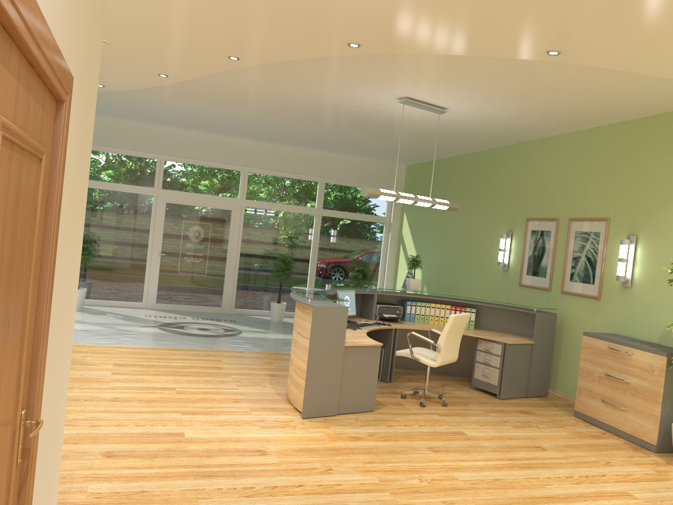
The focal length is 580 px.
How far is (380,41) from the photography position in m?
4.73

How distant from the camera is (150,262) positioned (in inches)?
445

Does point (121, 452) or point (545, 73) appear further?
point (545, 73)

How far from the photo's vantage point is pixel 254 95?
25.4 ft

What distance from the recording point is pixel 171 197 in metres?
11.4

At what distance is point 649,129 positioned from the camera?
6628mm

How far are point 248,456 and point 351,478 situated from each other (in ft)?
2.66

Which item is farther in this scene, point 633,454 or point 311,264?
point 311,264

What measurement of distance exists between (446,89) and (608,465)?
13.4ft

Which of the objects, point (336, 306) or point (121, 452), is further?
point (336, 306)

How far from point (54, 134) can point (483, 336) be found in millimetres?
6311

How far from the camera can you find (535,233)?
8363mm

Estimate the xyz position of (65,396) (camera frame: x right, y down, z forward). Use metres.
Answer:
(-1.26, 0.67, 2.71)

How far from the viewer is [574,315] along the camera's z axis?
749 cm

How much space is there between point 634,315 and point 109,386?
18.8 ft

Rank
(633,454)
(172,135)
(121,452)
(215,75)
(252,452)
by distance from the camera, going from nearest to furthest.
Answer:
(121,452) < (252,452) < (633,454) < (215,75) < (172,135)

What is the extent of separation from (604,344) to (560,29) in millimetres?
3653

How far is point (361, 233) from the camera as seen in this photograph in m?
12.7

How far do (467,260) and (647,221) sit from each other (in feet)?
12.2

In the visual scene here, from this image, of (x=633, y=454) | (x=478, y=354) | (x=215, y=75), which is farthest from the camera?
(x=478, y=354)

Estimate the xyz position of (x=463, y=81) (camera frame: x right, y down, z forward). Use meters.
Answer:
(1.33, -1.79, 6.08)

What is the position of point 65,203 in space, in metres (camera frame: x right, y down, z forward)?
(-0.95, -0.17, 2.05)

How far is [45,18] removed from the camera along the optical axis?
1.27 metres
